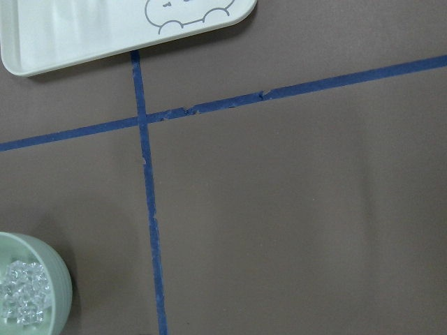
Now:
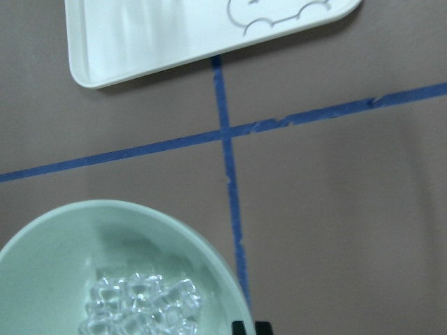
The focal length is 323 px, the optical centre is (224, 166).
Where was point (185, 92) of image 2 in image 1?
[108, 82]
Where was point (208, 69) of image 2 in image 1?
[128, 62]
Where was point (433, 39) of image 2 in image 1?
[310, 43]
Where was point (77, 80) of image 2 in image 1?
[8, 68]
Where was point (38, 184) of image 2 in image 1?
out of view
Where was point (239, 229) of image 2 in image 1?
[153, 204]
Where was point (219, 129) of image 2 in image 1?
[137, 116]
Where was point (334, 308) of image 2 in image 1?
[230, 270]
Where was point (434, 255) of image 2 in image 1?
[307, 222]
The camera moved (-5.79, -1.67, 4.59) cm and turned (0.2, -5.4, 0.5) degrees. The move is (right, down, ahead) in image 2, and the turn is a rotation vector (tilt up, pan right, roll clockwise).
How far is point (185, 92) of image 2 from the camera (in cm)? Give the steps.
Same point in image 1: (108, 82)
Lens distortion: small
With the camera's turn undone = (108, 82) rotated by (-0.2, 5.4, -0.5) degrees = (141, 86)
Parallax in x = 141 - 185 = -44 px
Pixels from centre = 141 - 224 = -83 px
Depth = (focal length * move right - pixels from centre * move ahead) / parallax = (323 * (-5.79) - (-83) * 4.59) / (-44) = (-1870.17 - (-380.97)) / (-44) = -1489.2 / (-44) = 33.8 cm
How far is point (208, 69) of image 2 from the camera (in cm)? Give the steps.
Same point in image 1: (128, 62)
Lens distortion: small
With the camera's turn undone = (128, 62) rotated by (-0.2, 5.4, -0.5) degrees = (160, 66)
Parallax in x = 160 - 208 = -48 px
Pixels from centre = 160 - 224 = -64 px
Depth = (focal length * move right - pixels from centre * move ahead) / parallax = (323 * (-5.79) - (-64) * 4.59) / (-48) = (-1870.17 - (-293.76)) / (-48) = -1576.41 / (-48) = 32.8 cm
